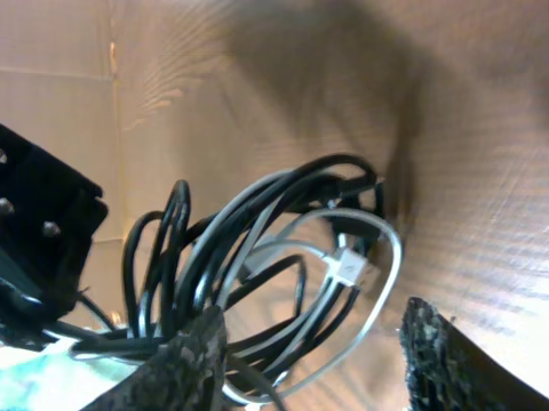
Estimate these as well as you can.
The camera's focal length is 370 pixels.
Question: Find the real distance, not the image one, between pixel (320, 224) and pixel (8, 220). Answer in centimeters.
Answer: 16.2 centimeters.

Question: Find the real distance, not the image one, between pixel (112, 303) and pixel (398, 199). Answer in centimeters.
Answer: 88.7 centimeters.

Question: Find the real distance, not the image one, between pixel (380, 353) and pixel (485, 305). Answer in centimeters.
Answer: 7.7 centimeters.

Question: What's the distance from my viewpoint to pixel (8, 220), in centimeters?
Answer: 17.0 centimeters.

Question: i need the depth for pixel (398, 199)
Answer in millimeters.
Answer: 183 millimeters.

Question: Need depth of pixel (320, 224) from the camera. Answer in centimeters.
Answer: 24.2 centimeters.

